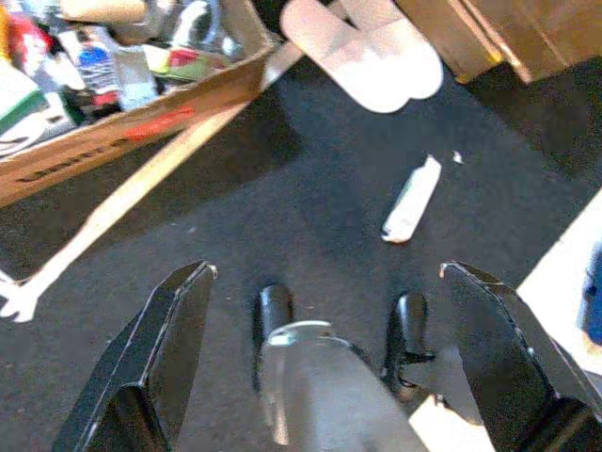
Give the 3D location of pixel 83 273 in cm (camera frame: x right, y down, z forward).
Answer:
(-35.5, 7.4, 60.5)

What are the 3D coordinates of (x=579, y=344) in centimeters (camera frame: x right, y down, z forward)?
(59.3, 25.3, 82.1)

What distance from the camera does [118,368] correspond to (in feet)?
0.221

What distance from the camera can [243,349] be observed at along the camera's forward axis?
0.661 meters

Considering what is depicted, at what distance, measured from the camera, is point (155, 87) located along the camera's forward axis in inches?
21.21

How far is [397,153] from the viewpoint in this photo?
736 mm

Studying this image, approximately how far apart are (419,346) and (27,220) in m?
0.695

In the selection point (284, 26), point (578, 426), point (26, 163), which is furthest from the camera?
point (284, 26)

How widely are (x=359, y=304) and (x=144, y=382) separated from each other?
0.668 m

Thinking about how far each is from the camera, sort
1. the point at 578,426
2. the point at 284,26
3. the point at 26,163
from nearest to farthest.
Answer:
the point at 578,426 < the point at 26,163 < the point at 284,26

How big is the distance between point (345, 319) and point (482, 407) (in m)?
0.629

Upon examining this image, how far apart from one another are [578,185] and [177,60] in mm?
855

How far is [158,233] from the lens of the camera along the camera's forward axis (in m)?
0.632

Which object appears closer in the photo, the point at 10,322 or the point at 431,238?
the point at 10,322

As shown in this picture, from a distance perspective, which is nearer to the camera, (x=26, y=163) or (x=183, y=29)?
(x=26, y=163)

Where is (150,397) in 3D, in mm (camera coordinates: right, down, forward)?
(-28, 30, 68)

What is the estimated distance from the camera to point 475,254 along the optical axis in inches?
30.18

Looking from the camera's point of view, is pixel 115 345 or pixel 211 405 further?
pixel 211 405

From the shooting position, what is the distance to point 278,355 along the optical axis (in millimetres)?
312

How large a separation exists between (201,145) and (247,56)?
16.3 centimetres

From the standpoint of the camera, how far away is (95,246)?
0.609 metres

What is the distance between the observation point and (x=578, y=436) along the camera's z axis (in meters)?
0.070

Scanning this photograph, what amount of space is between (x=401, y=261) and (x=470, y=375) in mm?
652
